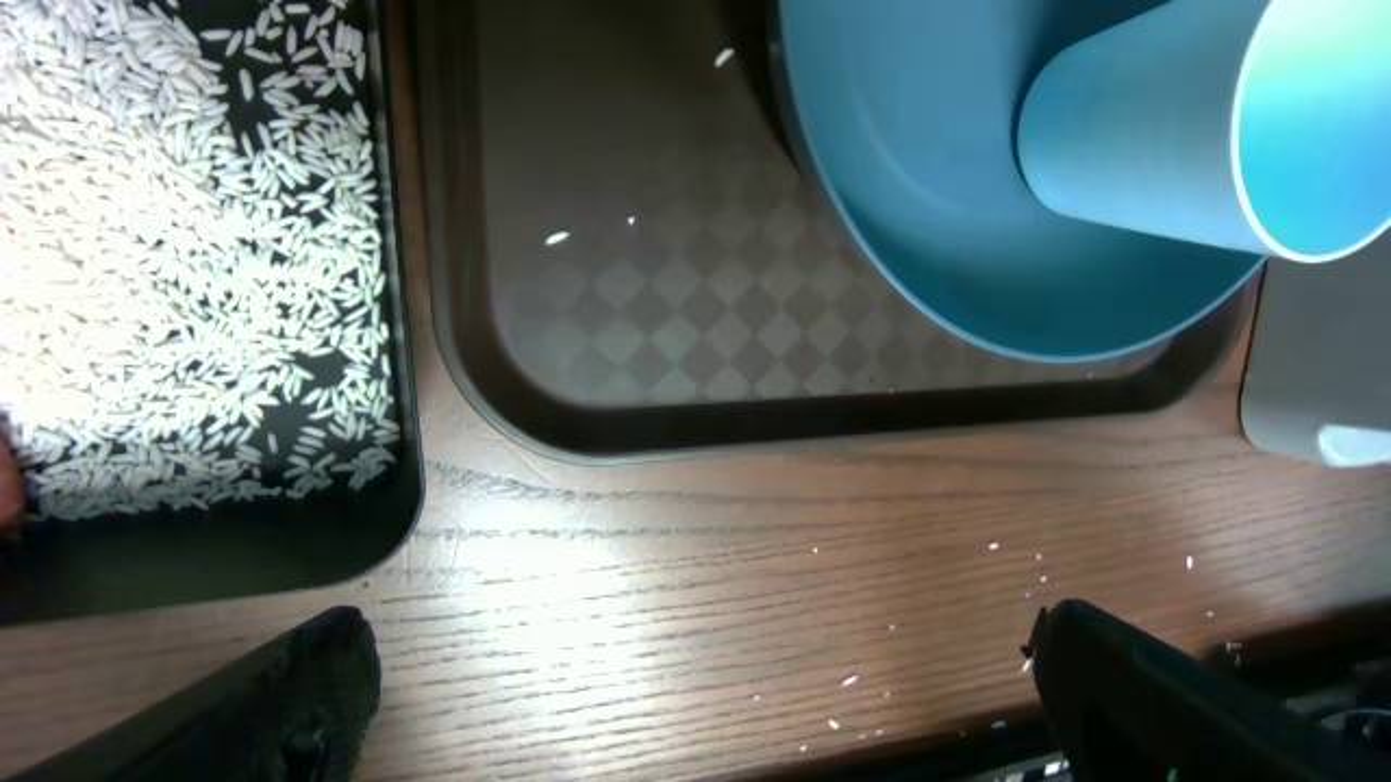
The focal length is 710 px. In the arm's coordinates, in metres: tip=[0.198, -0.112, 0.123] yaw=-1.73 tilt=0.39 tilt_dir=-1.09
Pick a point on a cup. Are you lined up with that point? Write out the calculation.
Cup: at (1205, 120)
Where the gripper would land: (564, 409)
Offset right in the image ≈ 0.140 m
Offset up in the image ≈ 0.081 m
Image right, in the arm's axes = (cos(yaw), sin(yaw)) = (cos(-1.73), sin(-1.73)) = (-0.159, -0.987)
Image up, in the arm's axes = (-sin(yaw), cos(yaw)) = (0.987, -0.159)
Move = offset right × image right + offset up × image up = 0.140 × (-0.159, -0.987) + 0.081 × (0.987, -0.159) = (0.058, -0.151) m
Goal = tip + move = (0.198, -0.112) + (0.058, -0.151) = (0.256, -0.263) m
Length of the move = √(0.058² + (-0.151)²) = 0.162 m
Lined up (within 0.02 m)? 0.162 ≥ 0.02, so no
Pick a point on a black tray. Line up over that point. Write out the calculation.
Black tray: at (692, 333)
Where the gripper would land: (564, 409)
Offset right in the image ≈ 0.040 m
Offset up in the image ≈ 0.022 m
Image right, in the arm's axes = (cos(yaw), sin(yaw)) = (cos(-1.73), sin(-1.73)) = (-0.159, -0.987)
Image up, in the arm's axes = (-sin(yaw), cos(yaw)) = (0.987, -0.159)
Move = offset right × image right + offset up × image up = 0.040 × (-0.159, -0.987) + 0.022 × (0.987, -0.159) = (0.015, -0.043) m
Goal = tip + move = (0.198, -0.112) + (0.015, -0.043) = (0.213, -0.155) m
Length of the move = √(0.015² + (-0.043)²) = 0.046 m
Lined up before moving (within 0.02 m)? 0.046 ≥ 0.02, so no
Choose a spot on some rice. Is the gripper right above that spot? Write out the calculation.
Rice: at (190, 237)
Where the gripper would land: (564, 409)
Offset right in the image ≈ -0.093 m
Offset up in the image ≈ 0.051 m
Image right, in the arm's axes = (cos(yaw), sin(yaw)) = (cos(-1.73), sin(-1.73)) = (-0.159, -0.987)
Image up, in the arm's axes = (-sin(yaw), cos(yaw)) = (0.987, -0.159)
Move = offset right × image right + offset up × image up = -0.093 × (-0.159, -0.987) + 0.051 × (0.987, -0.159) = (0.065, 0.084) m
Goal = tip + move = (0.198, -0.112) + (0.065, 0.084) = (0.263, -0.028) m
Length of the move = √(0.065² + 0.084²) = 0.106 m
Lined up (within 0.02 m)? 0.106 ≥ 0.02, so no
